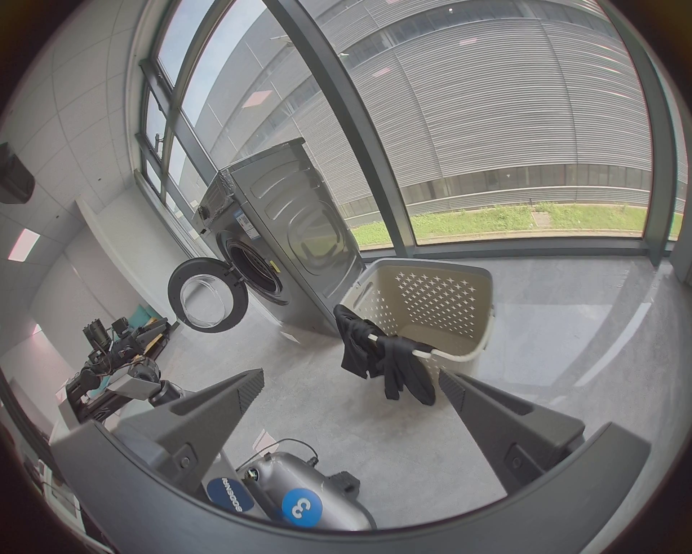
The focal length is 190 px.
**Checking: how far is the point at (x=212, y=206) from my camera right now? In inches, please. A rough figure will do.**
Roughly 22 inches.

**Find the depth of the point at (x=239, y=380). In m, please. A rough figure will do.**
Around 0.08 meters.

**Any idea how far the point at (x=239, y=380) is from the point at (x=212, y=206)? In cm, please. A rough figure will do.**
71 centimeters

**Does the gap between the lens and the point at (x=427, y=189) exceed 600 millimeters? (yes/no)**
Yes

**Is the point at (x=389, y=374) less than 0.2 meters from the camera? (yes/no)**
No

